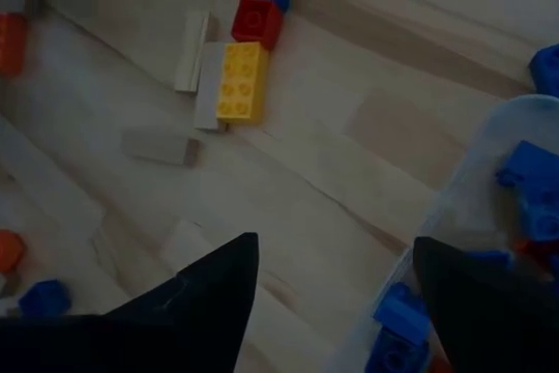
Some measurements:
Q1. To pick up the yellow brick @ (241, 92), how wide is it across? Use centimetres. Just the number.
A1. 3.8

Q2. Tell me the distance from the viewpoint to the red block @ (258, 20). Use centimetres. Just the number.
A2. 27.0

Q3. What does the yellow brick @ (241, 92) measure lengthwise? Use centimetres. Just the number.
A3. 6.5

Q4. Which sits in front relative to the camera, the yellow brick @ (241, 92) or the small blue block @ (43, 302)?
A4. yellow brick

